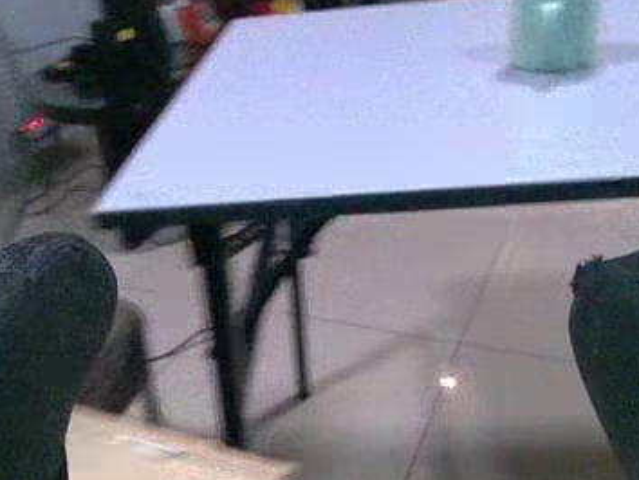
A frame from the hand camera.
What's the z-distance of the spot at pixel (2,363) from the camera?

Maybe 2.6 in.

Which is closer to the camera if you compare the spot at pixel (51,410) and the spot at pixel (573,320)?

The spot at pixel (51,410) is nearer.

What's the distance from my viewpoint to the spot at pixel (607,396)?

Roughly 3.6 in.

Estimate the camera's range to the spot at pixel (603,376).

Depth: 3.6 in.

